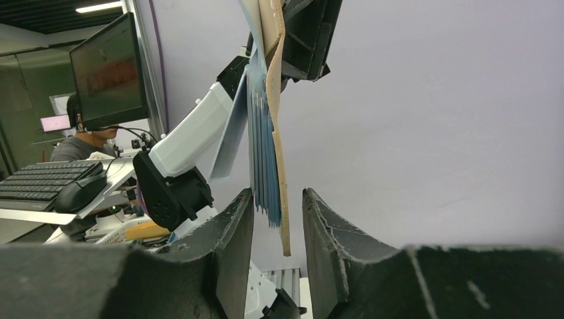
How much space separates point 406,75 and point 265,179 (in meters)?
0.65

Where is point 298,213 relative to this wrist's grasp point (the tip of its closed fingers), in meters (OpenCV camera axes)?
(0.051, 0.126, 0.625)

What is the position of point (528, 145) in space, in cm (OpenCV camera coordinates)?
(60.8, -3.8, 69.8)

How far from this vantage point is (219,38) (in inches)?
26.89

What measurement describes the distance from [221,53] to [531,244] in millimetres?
932

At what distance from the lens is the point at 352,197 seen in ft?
2.48

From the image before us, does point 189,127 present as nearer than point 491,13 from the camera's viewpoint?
Yes

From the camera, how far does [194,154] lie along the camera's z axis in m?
0.42

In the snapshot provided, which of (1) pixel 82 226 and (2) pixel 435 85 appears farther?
(1) pixel 82 226

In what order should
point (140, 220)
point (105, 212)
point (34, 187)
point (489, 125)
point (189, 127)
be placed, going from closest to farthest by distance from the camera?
1. point (189, 127)
2. point (34, 187)
3. point (489, 125)
4. point (140, 220)
5. point (105, 212)

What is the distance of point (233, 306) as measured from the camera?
88mm

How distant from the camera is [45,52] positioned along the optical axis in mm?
3937

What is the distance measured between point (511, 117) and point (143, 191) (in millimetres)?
820

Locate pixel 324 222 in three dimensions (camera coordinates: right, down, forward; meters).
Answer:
(0.015, 0.021, 0.096)

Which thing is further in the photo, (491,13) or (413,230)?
(413,230)

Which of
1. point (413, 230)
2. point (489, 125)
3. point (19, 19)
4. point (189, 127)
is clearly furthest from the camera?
point (19, 19)

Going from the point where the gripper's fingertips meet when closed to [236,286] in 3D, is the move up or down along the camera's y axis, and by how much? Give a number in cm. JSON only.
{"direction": "down", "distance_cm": 2.4}

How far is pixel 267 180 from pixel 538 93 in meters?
0.83

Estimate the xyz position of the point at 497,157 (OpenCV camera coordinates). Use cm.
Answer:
(54.2, -0.7, 71.0)

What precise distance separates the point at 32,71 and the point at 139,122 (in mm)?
4618

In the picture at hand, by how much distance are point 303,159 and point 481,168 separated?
1.474ft

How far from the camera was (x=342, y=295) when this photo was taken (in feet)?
0.19

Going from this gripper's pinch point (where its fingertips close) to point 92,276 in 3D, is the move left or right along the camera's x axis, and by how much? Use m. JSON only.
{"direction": "left", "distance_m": 0.019}

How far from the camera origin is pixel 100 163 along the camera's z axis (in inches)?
24.70

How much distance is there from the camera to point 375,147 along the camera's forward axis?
72.1 centimetres

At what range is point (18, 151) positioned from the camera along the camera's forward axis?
417.2 cm

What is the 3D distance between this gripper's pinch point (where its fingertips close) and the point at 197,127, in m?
0.29
